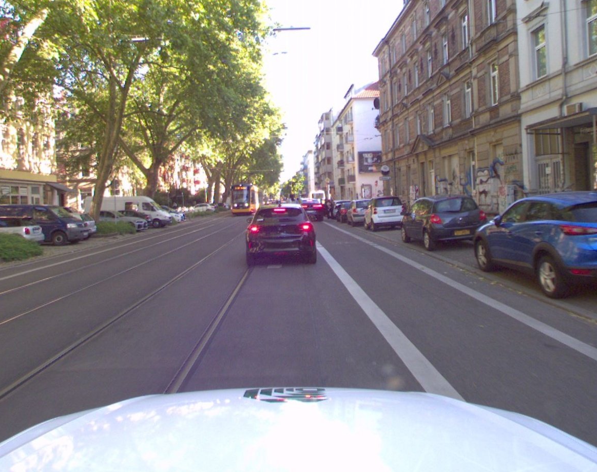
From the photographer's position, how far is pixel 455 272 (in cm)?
1046

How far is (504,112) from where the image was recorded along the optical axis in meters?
22.3

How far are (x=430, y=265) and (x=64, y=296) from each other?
763 cm

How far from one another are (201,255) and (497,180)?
627 inches

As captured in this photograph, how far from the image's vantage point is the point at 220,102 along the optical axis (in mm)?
28697

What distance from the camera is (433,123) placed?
33.7 meters

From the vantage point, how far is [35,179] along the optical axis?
4303 cm

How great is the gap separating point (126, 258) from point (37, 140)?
35.6 meters

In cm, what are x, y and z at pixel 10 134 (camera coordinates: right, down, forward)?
(-2359, -818, 3907)

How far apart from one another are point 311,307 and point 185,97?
90.1 ft

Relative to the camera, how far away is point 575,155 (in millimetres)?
17678

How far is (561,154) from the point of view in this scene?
59.9 ft

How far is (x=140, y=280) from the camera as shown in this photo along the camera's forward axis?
10170 mm

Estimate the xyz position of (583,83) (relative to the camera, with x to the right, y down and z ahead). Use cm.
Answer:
(952, -509, 1680)

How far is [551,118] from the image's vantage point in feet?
61.8

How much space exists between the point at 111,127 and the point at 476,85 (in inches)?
823

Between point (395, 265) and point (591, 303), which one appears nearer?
point (591, 303)

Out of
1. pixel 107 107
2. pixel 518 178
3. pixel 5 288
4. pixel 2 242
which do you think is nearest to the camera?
pixel 5 288

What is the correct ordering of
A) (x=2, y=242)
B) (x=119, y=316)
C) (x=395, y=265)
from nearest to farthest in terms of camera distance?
(x=119, y=316)
(x=395, y=265)
(x=2, y=242)

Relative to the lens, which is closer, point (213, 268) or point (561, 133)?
point (213, 268)

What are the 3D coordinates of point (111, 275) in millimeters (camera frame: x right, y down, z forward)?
(-4267, 871, 11191)

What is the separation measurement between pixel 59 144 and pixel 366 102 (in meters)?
38.2

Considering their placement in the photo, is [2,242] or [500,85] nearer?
[2,242]
